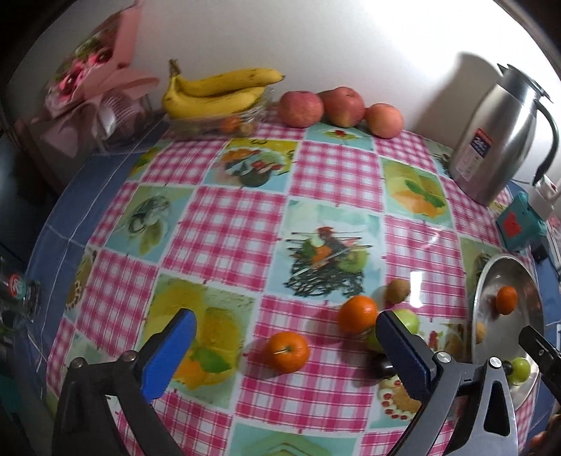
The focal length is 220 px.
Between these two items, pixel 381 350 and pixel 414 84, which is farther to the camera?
pixel 414 84

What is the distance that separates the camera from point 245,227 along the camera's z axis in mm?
243

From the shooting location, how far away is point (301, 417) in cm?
14.9

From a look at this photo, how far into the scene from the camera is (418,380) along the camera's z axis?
6.1 cm

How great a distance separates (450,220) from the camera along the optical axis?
0.805 feet

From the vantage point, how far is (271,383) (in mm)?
166

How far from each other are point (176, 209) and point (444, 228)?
0.366 meters

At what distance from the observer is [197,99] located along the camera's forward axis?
11.56 inches

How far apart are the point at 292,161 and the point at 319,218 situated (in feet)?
0.336

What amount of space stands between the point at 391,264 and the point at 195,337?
219mm

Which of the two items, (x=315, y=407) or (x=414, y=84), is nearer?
(x=315, y=407)

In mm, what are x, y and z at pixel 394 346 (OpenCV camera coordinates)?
(52, 47, 85)

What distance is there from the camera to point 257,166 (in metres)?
0.287

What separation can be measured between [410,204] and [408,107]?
0.800ft

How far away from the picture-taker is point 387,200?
259 mm

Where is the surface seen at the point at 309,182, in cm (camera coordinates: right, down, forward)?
(3.3, -8.4, 27.2)

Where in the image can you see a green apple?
(409, 321)

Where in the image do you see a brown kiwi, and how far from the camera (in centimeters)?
[398,290], 18.2 centimeters
